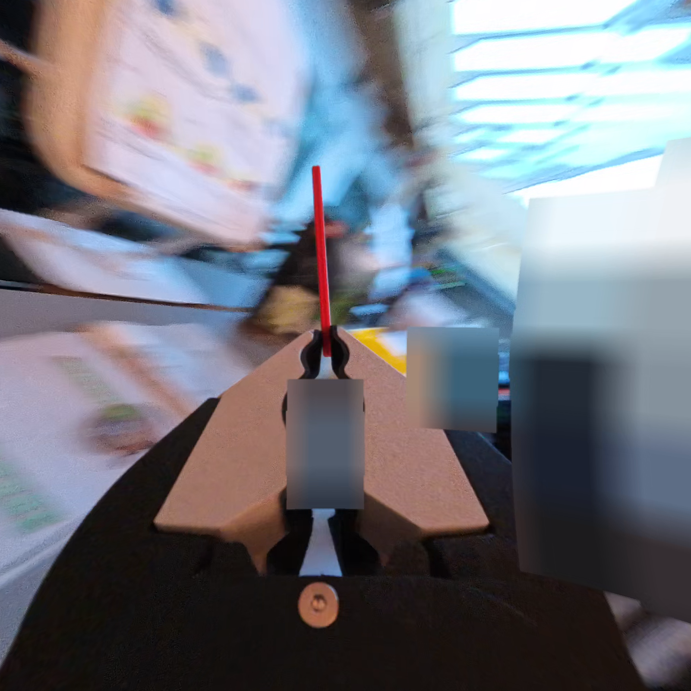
Prompt: Which one is more in the foreground, point (7, 64) or the thin red rod located at (320, 257)?
Response: the thin red rod located at (320, 257)

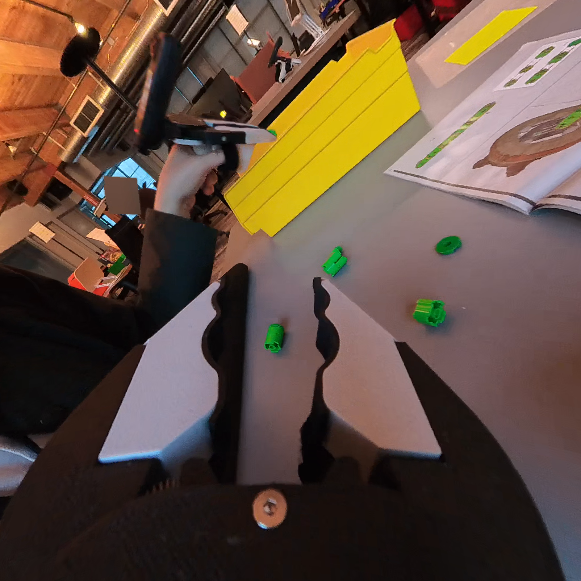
Prompt: Which one is more in the foreground, the yellow bin located at (326, 138) or the flat disc located at (448, 245)?
Response: the flat disc

